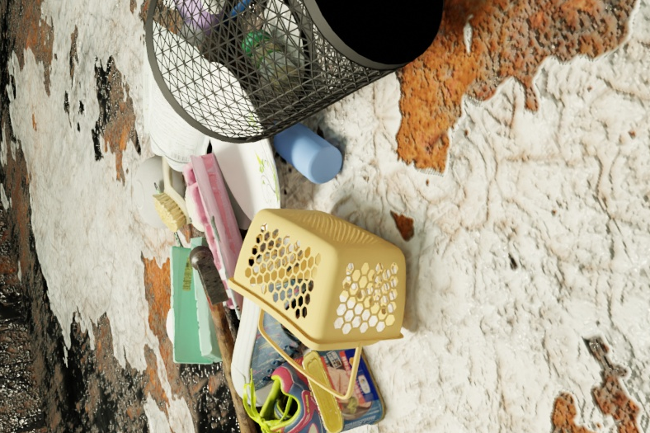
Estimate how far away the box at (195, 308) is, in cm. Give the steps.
Edges: (191, 238), (209, 364)
Real size ≈ 19.7 cm
Size in the image = sqrt((209 - 191)^2 + (364 - 238)^2) = 127 px
Focal length ≈ 760 px
Depth = focal length * real size / size in the image = 760 * 19.7 / 127 = 117.9 cm
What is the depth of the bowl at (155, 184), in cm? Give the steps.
Edges: (149, 157), (159, 228)
Real size ≈ 12.9 cm
Size in the image = sqrt((159 - 149)^2 + (228 - 157)^2) = 72 px
Depth = focal length * real size / size in the image = 760 * 12.9 / 72 = 136.2 cm
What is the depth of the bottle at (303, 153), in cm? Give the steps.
Edges: (281, 131), (336, 175)
Real size ≈ 8.5 cm
Size in the image = sqrt((336 - 281)^2 + (175 - 131)^2) = 70 px
Depth = focal length * real size / size in the image = 760 * 8.5 / 70 = 92.3 cm
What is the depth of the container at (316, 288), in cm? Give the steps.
Edges: (227, 281), (406, 281)
Real size ≈ 19.8 cm
Size in the image = 406 - 227 = 179 px
Depth = focal length * real size / size in the image = 760 * 19.8 / 179 = 84.1 cm
